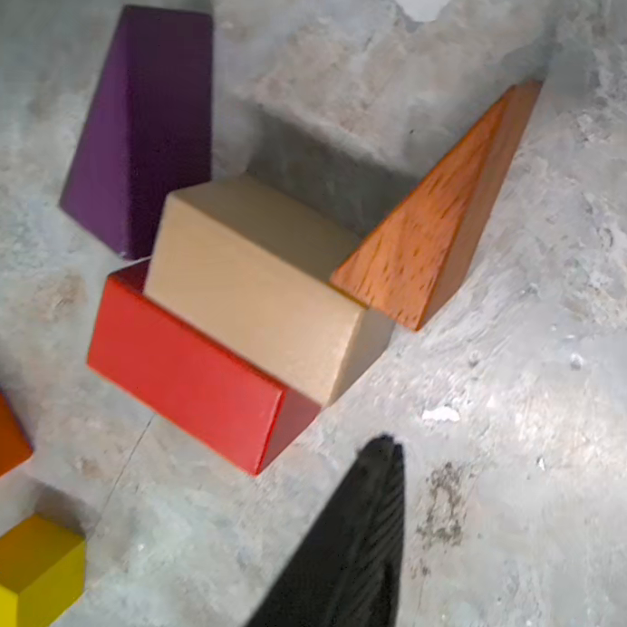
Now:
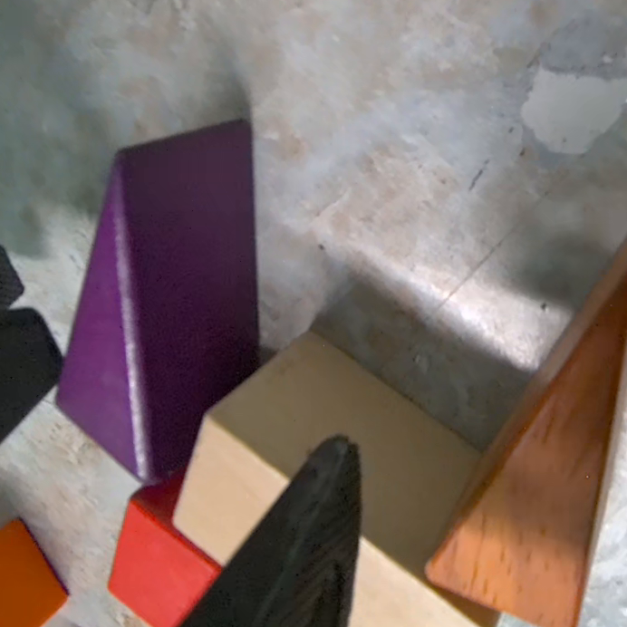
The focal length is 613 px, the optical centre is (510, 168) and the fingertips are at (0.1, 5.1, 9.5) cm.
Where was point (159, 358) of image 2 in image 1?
[140, 167]
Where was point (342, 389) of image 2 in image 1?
[274, 205]
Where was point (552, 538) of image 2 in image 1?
[420, 258]
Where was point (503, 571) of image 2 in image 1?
[383, 278]
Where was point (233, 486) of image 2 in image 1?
[194, 245]
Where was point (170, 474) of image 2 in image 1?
[142, 255]
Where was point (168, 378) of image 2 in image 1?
[145, 182]
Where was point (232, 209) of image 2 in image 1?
[197, 73]
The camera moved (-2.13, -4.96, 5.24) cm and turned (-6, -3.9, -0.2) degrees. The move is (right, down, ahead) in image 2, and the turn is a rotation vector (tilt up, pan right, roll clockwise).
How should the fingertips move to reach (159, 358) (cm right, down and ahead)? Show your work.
Same point in image 1: (140, 167)
Lens distortion: small
Corrected for the turn = (140, 167) rotated by (6, 3.9, 0.2) degrees = (193, 103)
Disparity in y = 103 − 358 = -255 px
Pixels from centre = 103 − 168 = -65 px
Depth = (focal length × move down − pixels from centre × move ahead) ÷ disparity = (613 × (-4.96) − (-65) × 5.24) ÷ (-255) = (-3040.48 − (-340.6)) ÷ (-255) = -2699.88 ÷ (-255) = 10.6 cm
Right of the camera ≈ -6.1 cm
Down from the camera ≈ 3.1 cm
From the fingertips = (right, down, depth) − fingertips = (-6.1, 3.1, 10.6) − (0.1, 5.1, 9.5) = (-6.2, -2.0, 1.1) cm
If I closed now, would that point be between the fingertips? no
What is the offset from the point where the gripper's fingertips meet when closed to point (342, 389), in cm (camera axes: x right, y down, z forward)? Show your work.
Same point in image 1: (274, 205)
Lens distortion: small
Corrected for the turn = (274, 205) rotated by (6, 3.9, 0.2) degrees = (321, 140)
Disparity in y = 140 − 389 = -249 px
Pixels from centre = 140 − 168 = -28 px
Depth = (focal length × move down − pixels from centre × move ahead) ÷ disparity = (613 × (-4.96) − (-28) × 5.24) ÷ (-249) = (-3040.48 − (-146.72)) ÷ (-249) = -2893.76 ÷ (-249) = 11.6 cm
Right of the camera ≈ -3.2 cm
Down from the camera ≈ 3.9 cm
From the fingertips = (right, down, depth) − fingertips = (-3.2, 3.9, 11.6) − (0.1, 5.1, 9.5) = (-3.3, -1.2, 2.1) cm
If I closed now, would that point be between the fingertips? no
